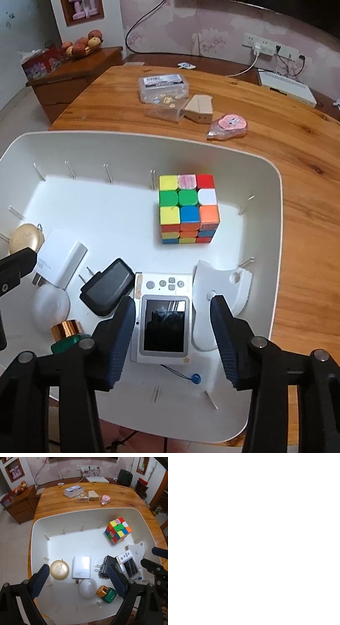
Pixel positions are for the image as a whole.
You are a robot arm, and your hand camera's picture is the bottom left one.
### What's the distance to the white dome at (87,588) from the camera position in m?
0.168

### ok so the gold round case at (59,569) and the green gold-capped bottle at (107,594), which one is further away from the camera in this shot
gold round case

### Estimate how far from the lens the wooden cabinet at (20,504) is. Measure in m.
0.738

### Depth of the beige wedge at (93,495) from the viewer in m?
0.310

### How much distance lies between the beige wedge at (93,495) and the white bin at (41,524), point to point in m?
0.257

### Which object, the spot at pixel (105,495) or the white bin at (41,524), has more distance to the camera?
spot at pixel (105,495)

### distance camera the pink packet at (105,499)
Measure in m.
0.311

